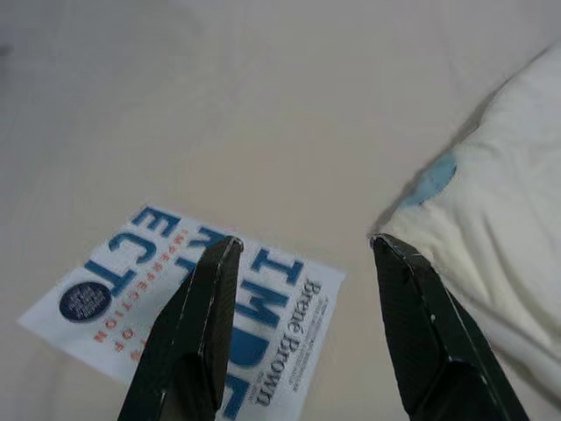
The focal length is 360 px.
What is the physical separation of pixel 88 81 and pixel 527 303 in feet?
1.73

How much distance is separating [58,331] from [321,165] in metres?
0.26

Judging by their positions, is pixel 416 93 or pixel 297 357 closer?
pixel 297 357

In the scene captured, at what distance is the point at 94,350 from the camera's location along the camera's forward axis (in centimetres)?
24.8

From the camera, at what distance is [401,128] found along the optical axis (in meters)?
0.38

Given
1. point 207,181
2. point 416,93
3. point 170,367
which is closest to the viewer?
point 170,367

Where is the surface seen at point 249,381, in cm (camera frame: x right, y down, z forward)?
(-2.5, 11.7, 24.4)

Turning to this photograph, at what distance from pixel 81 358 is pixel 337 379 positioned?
18.3 centimetres

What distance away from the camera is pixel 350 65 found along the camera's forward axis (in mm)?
436

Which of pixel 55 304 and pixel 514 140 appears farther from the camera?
pixel 514 140

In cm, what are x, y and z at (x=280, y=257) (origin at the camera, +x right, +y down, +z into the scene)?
(-0.4, 3.9, 30.4)

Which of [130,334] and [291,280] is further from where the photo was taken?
[291,280]

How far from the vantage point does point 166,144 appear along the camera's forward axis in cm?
38.7

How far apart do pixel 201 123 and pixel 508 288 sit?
0.33 metres

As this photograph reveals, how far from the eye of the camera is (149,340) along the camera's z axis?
0.231 ft

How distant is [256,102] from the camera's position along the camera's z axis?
16.16 inches

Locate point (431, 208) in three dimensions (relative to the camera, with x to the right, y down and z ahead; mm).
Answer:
(112, -2, 276)

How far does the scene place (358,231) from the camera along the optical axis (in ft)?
1.05

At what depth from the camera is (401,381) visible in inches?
3.33

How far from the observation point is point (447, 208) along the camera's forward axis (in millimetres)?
270

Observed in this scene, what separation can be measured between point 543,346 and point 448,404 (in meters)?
0.23

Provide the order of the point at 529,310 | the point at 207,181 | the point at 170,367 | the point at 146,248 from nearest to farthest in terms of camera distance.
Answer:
1. the point at 170,367
2. the point at 529,310
3. the point at 146,248
4. the point at 207,181

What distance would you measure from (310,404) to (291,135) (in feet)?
0.83
